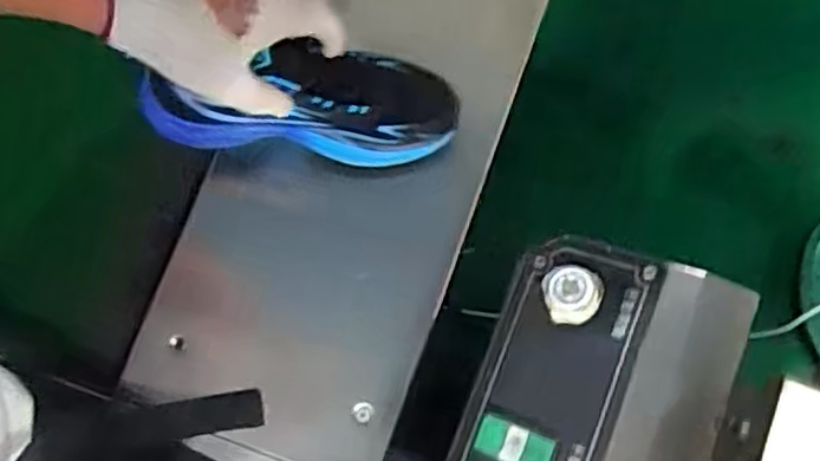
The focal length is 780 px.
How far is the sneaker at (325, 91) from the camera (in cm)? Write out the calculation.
Opposite edges: (138, 81), (459, 117)
Real size across the line of sight ≈ 25.9 cm
Apparent size = √((459 − 138)² + (117 − 81)²) = 323 px
Depth = focal length × real size / apparent size = 780 × 25.9 / 323 = 62.5 cm
